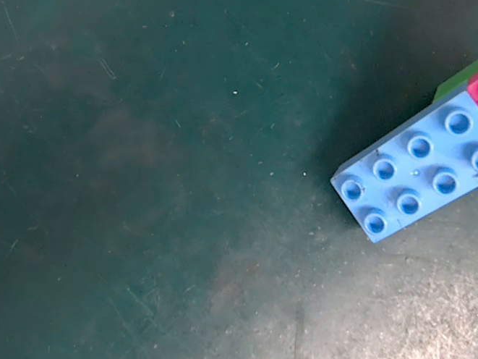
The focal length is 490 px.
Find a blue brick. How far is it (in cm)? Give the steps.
Location: (445, 151)
Edges: (395, 129), (445, 204)
Span in the image = √((445 - 395)² + (204 - 129)²) = 90 px
Actual span ≈ 3.2 cm
Distance from the camera = focal length · actual span / span in the image = 490 · 3.2 / 90 = 17.4 cm
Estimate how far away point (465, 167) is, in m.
0.173
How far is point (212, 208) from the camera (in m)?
0.214
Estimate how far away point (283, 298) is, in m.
0.212
